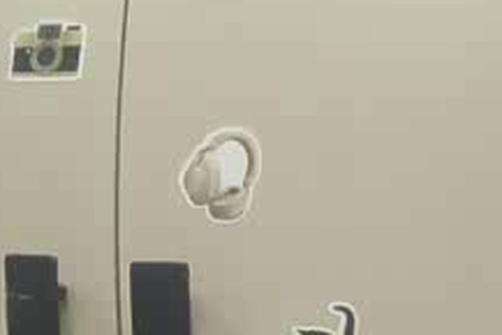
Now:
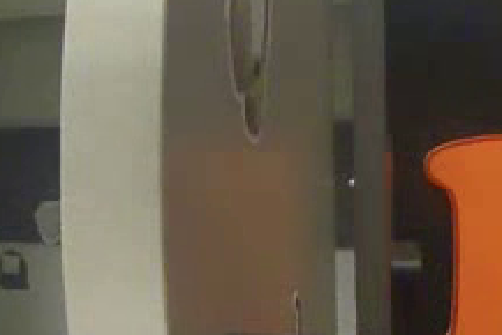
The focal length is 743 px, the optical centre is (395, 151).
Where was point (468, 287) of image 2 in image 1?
out of view
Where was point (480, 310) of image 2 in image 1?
out of view
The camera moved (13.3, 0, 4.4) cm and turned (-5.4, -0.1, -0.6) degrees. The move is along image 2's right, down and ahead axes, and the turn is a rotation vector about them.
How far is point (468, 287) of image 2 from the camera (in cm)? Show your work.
In image 1: out of view, so can't triangulate
Depth ≈ 83.2 cm
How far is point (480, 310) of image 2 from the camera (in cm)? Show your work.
In image 1: out of view, so can't triangulate
Depth ≈ 83.1 cm
